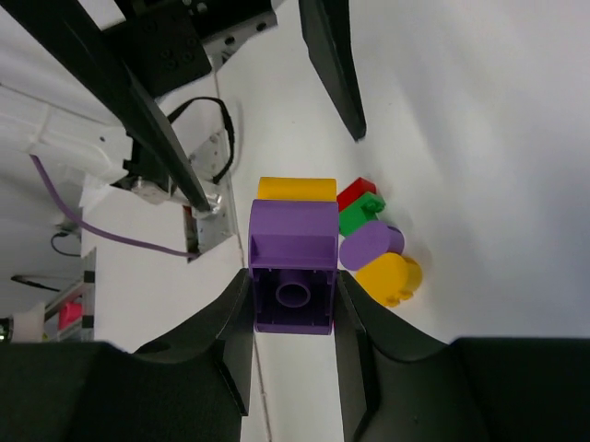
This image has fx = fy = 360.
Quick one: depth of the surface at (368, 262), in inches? 14.2 inches
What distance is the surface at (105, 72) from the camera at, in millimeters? 150 millimeters
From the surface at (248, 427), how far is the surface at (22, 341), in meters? 0.851 meters
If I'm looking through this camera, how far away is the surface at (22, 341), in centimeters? 96.6 centimeters
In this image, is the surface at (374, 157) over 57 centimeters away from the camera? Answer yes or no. No
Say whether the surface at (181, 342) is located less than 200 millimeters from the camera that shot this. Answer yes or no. Yes
